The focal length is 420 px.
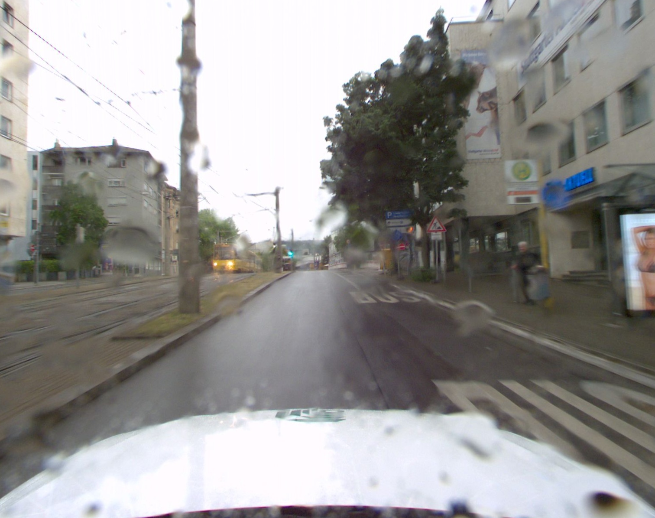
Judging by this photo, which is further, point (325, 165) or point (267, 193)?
point (267, 193)

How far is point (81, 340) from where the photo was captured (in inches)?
277

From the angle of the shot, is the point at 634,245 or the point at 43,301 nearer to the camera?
the point at 634,245

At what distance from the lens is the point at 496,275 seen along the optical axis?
21.4m

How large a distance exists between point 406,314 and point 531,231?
1387 cm

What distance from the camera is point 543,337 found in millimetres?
7195

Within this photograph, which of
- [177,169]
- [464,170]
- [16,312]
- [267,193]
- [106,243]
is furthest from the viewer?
[106,243]

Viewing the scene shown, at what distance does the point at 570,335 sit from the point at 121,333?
7.37 metres

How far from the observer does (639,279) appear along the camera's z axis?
767cm

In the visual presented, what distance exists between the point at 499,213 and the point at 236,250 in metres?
31.5

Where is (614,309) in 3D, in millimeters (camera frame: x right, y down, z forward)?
(5078, 877, 7836)

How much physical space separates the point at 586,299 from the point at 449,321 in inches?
171

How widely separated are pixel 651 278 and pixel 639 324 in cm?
94

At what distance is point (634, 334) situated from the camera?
6623 millimetres

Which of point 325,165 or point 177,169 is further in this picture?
point 325,165

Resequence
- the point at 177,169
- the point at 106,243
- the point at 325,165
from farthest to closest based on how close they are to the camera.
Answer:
the point at 106,243
the point at 325,165
the point at 177,169

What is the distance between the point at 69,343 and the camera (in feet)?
22.7

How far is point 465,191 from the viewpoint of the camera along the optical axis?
22.8m

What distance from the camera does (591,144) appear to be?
15926 millimetres

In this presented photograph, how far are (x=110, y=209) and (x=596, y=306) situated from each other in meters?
58.5

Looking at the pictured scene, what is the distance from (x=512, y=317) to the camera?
8446mm

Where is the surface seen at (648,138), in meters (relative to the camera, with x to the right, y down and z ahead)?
(9.50, -3.57, 13.03)

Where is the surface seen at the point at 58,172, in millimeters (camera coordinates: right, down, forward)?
(-36692, -11584, 54738)
